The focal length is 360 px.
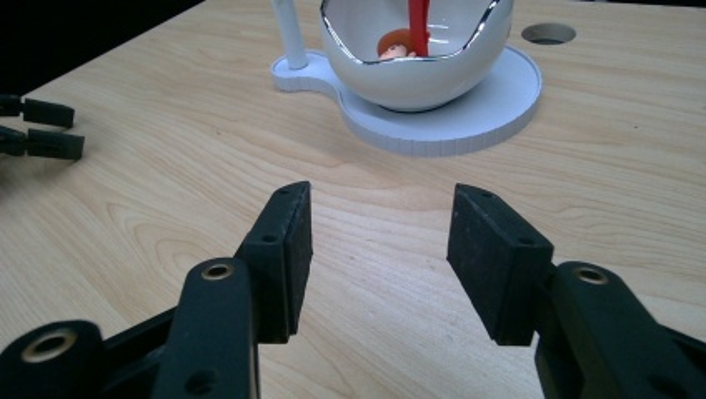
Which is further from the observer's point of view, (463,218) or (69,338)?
(463,218)

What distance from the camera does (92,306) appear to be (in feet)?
0.742

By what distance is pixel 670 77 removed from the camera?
11.36 inches

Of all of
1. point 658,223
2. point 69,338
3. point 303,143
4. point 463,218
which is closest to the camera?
point 69,338

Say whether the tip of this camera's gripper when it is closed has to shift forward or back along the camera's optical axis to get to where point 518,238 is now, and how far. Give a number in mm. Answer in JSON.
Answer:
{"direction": "back", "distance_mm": 37}

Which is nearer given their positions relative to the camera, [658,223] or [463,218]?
[463,218]

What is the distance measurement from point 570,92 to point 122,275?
364 millimetres

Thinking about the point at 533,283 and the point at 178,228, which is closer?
the point at 533,283

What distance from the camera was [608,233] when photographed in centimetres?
20.4

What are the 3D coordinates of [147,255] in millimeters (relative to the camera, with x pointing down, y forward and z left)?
(39, 248, 141)

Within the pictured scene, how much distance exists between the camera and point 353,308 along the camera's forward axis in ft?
0.649

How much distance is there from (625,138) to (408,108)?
152mm

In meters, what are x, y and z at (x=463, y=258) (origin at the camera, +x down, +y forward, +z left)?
(0.016, 0.097, -0.030)

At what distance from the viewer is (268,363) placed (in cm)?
18.5

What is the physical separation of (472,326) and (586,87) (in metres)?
0.236

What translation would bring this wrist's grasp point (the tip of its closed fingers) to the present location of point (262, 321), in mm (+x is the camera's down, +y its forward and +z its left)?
(20, -34, 28)

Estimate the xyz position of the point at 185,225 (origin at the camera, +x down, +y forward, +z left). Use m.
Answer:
(0.019, 0.262, 0.121)

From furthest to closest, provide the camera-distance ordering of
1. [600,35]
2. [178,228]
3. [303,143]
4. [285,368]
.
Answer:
1. [600,35]
2. [303,143]
3. [178,228]
4. [285,368]

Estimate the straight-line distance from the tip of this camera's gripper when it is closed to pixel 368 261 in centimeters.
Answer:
10.9

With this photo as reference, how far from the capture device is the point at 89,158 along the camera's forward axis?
342 millimetres

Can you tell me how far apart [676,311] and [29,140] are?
468 millimetres

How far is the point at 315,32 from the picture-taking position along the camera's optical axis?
1.495ft

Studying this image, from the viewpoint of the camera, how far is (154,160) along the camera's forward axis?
323 mm

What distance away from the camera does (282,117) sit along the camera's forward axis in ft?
1.103

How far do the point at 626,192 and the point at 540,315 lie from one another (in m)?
0.198

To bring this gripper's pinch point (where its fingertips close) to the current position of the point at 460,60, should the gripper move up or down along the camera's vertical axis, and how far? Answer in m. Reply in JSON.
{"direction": "up", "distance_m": 0.094}

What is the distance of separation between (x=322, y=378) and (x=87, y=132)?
367mm
